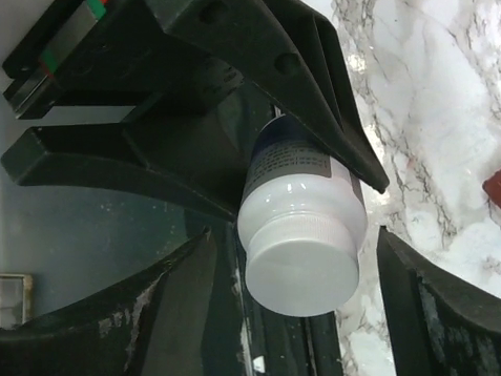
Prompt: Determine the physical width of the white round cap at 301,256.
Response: 3.6 cm

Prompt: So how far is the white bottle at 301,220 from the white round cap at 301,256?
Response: 1.2 cm

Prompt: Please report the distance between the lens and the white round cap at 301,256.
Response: 13.2 cm

